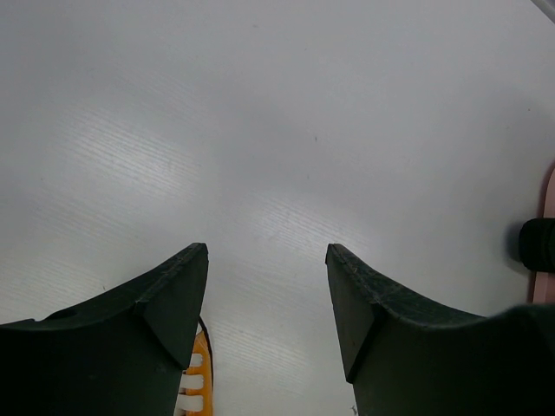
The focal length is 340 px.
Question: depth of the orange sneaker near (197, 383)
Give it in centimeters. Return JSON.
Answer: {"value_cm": 28.5}

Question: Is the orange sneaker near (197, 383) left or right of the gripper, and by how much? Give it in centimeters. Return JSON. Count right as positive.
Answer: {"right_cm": -6.4}

